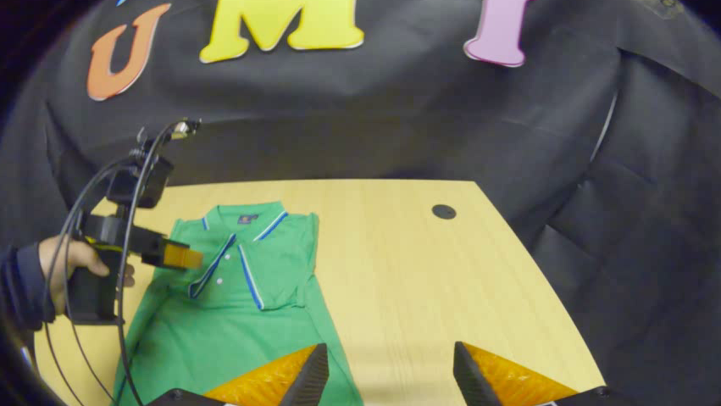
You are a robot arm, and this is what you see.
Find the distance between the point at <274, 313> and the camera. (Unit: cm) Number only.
32.1

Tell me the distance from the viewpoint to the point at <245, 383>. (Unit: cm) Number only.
8.4

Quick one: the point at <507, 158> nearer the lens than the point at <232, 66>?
no

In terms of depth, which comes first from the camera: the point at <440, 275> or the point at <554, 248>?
point at <440, 275>

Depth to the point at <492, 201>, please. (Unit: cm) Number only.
71.8

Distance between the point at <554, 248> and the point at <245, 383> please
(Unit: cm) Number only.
100.4

